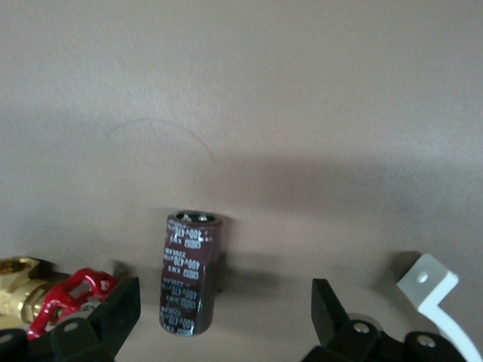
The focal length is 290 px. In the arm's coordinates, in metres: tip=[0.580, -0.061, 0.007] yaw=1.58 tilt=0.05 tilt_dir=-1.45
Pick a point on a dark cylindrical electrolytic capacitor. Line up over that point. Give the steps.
Dark cylindrical electrolytic capacitor: pixel (188, 273)
Spot straight below the gripper: (227, 284)
Error right in the picture ≈ -0.017 m
Error up in the picture ≈ 0.019 m
Picture right, in the arm's axes = (cos(yaw), sin(yaw)) = (cos(1.58), sin(1.58)) = (-0.009, 1.000)
Picture up, in the arm's axes = (-sin(yaw), cos(yaw)) = (-1.000, -0.009)
Move = error right * picture right + error up * picture up = -0.017 * (-0.009, 1.000) + 0.019 * (-1.000, -0.009) = (-0.019, -0.017) m
Target = tip + move = (0.580, -0.061) + (-0.019, -0.017) = (0.561, -0.078) m
Length of the move = sqrt((-0.019)^2 + (-0.017)^2) = 0.025 m
Lined up already (within 0.02 m)? 0.025 >= 0.02, so no
